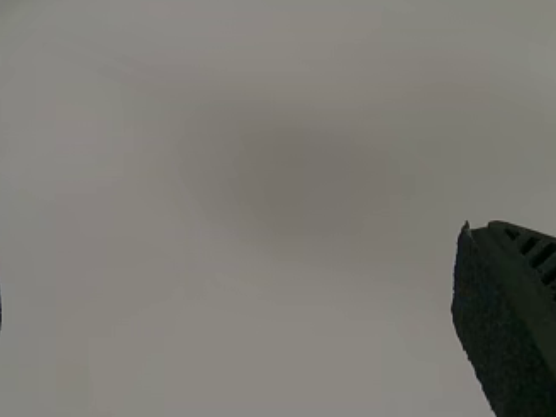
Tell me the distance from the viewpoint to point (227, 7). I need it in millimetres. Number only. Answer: 315
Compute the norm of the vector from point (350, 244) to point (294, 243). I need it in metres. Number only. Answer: 0.023
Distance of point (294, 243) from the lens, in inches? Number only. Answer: 10.9
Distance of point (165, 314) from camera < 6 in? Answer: no
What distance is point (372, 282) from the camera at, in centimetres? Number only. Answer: 26.8
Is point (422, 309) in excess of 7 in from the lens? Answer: yes
